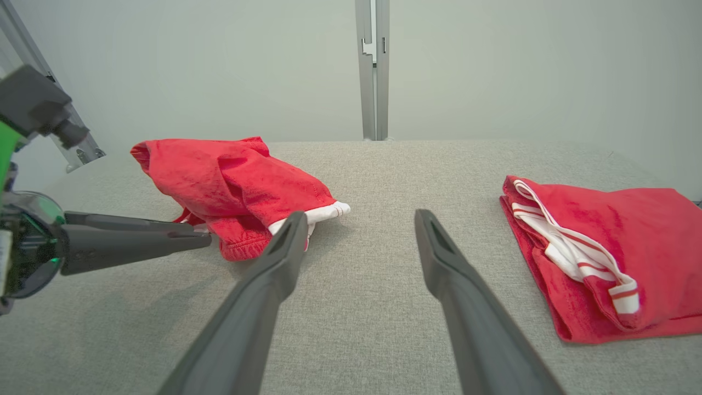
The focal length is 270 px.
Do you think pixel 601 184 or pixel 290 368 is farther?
pixel 601 184

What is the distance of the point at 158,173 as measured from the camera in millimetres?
243

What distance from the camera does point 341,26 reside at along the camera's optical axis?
66.2 cm

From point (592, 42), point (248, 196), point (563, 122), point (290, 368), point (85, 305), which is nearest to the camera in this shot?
point (290, 368)

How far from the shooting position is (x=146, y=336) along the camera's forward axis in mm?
235

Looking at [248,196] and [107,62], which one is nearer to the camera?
[248,196]

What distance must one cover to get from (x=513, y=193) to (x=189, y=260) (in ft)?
1.195

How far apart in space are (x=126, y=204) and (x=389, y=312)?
400mm

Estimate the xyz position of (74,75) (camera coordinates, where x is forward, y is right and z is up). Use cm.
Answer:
(80.7, -87.3, 37.9)

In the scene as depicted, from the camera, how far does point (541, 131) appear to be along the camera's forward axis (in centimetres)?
74.8

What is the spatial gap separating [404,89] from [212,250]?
2.069ft

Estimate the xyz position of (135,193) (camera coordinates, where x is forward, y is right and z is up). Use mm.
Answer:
(409, -332, 4)

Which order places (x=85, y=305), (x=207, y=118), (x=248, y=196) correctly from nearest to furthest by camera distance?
1. (x=248, y=196)
2. (x=85, y=305)
3. (x=207, y=118)

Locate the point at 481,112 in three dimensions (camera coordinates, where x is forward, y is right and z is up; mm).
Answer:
(741, 356, 229)

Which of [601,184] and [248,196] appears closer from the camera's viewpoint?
[248,196]

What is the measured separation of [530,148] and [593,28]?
0.415 m

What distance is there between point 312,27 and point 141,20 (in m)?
0.471

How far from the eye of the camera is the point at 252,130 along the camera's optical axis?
0.856m

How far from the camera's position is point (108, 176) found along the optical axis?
47.2cm

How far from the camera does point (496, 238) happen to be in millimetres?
284

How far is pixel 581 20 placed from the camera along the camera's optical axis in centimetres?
58.5

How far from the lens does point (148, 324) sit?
0.794ft

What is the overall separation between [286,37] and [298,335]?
710 mm
